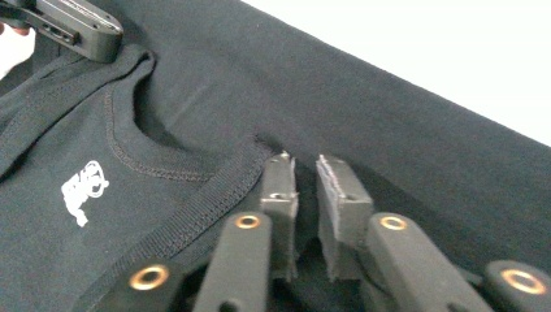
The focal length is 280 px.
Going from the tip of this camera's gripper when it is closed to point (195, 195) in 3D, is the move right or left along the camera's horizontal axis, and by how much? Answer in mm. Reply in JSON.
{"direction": "left", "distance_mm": 37}

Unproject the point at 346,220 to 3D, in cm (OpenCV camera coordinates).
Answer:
(1.8, 1.6, 7.0)

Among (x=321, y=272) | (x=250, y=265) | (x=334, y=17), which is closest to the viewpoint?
(x=250, y=265)

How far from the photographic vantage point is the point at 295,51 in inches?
5.14

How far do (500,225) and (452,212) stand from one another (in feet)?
0.039

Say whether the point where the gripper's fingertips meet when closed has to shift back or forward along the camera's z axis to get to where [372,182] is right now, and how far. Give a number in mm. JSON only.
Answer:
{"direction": "back", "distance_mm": 20}

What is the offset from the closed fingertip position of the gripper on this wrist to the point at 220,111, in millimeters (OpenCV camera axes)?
(-35, -28, 23)

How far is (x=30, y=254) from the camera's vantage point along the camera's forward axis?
5.25 inches

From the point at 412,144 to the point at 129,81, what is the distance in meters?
0.159

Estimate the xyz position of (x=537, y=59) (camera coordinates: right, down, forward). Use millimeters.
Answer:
(108, -40, 116)

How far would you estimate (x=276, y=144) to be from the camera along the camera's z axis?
111 millimetres

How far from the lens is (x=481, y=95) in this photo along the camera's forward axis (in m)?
0.116

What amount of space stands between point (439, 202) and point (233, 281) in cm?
6.6

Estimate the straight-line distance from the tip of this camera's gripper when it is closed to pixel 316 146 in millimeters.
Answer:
15

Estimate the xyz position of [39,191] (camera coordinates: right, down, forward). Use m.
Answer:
(-0.135, 0.020, 0.160)

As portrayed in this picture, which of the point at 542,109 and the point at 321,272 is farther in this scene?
the point at 542,109

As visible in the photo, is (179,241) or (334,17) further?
(334,17)

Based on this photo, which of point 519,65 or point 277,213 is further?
point 519,65

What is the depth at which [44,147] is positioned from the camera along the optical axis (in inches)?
6.67

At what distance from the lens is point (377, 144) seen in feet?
0.311

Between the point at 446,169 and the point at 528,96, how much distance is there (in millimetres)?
60

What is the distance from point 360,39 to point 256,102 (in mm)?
66

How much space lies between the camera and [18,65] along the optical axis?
0.230 m

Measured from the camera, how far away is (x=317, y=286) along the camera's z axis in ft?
0.273

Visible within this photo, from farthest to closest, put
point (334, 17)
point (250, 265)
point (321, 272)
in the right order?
point (334, 17) > point (321, 272) > point (250, 265)

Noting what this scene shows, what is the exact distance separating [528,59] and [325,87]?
8.6 cm

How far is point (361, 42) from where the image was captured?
144 millimetres
